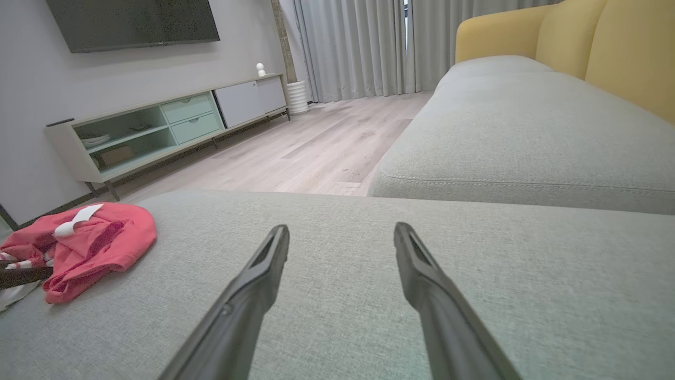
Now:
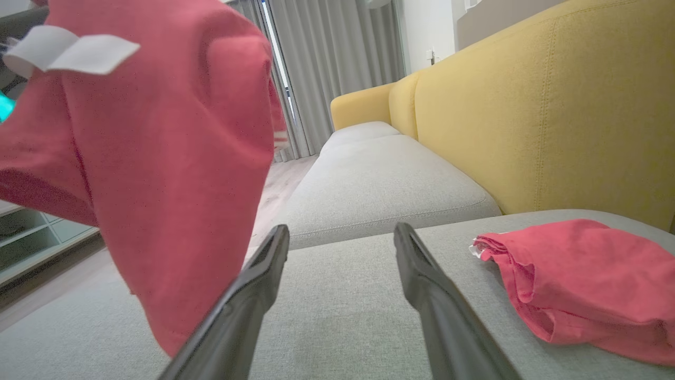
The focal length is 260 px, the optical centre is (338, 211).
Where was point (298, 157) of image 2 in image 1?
[401, 93]
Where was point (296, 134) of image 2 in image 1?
[404, 65]
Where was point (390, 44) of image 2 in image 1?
out of view
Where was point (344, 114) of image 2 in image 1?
[471, 43]
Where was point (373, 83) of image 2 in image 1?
[520, 5]
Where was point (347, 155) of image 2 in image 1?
[484, 89]
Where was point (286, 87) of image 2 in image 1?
[405, 5]
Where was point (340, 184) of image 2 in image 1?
[485, 122]
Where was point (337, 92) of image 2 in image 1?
[468, 13]
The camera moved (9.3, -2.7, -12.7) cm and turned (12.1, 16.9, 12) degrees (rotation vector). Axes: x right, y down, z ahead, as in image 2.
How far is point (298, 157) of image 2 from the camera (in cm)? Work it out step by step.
Same point in image 1: (401, 93)
Lens distortion: small
Corrected for the turn = (401, 93) rotated by (-12.1, -16.9, -12) degrees = (304, 154)
Parallax in x = 304 - 298 = 6 px, too small to triangulate
Depth by eye ≈ 364.6 cm
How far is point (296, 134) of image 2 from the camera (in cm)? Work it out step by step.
Same point in image 1: (404, 65)
Lens distortion: small
Corrected for the turn = (404, 65) rotated by (-12.1, -16.9, -12) degrees = (301, 130)
Parallax in x = 301 - 296 = 5 px, too small to triangulate
Depth by eye ≈ 353.9 cm
